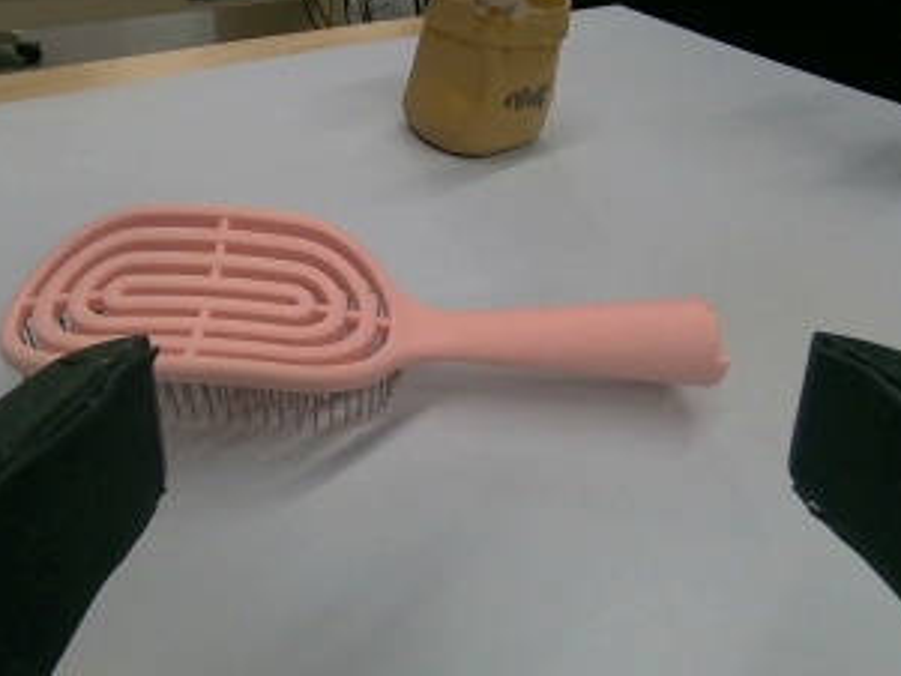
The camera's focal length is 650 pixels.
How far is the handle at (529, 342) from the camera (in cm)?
20.7
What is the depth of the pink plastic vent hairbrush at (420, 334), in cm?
20.1
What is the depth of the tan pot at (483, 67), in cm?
31.6
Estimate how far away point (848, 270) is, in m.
0.31
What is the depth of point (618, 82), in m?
0.48
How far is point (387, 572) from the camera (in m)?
0.17
